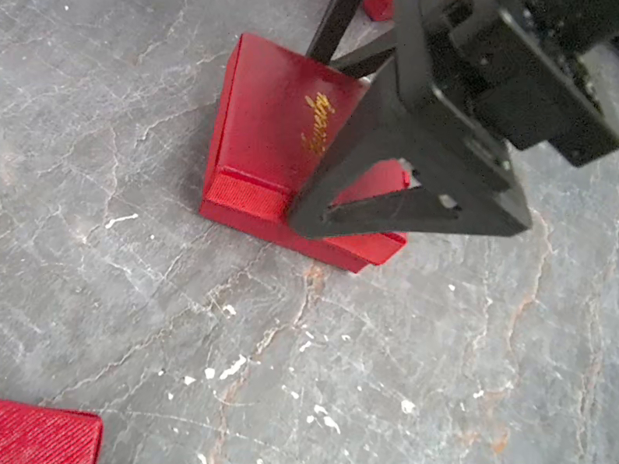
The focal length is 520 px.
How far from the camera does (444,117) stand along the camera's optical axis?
160 mm

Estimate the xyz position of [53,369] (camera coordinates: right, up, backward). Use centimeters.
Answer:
(-9.0, -4.6, -16.8)

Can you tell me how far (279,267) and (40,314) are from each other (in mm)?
106

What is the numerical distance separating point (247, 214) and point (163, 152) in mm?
54

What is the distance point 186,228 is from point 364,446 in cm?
11.0

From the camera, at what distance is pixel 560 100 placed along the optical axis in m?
0.168

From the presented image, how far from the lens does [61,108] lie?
22.2 centimetres

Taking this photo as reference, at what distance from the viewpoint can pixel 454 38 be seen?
160mm

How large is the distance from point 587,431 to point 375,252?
13.3 cm

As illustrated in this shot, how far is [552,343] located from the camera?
0.302m

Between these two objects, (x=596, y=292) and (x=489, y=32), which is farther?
(x=596, y=292)

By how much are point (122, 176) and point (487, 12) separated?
0.147m

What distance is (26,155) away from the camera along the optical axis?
201 mm

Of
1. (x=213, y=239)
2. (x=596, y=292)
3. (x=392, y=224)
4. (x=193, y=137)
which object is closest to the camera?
(x=392, y=224)

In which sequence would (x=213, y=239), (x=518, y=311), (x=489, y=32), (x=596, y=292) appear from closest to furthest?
(x=489, y=32)
(x=213, y=239)
(x=518, y=311)
(x=596, y=292)

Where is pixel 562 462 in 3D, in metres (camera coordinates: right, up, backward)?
(0.105, -0.095, -0.266)

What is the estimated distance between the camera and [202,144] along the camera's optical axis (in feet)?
0.828

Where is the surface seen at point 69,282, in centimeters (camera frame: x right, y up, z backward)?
(-9.2, -1.9, -18.6)

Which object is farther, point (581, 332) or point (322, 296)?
point (581, 332)

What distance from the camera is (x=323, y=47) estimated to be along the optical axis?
0.857ft

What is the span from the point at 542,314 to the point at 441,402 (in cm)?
9.1

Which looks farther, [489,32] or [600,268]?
[600,268]

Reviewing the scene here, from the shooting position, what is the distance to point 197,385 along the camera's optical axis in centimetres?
19.3
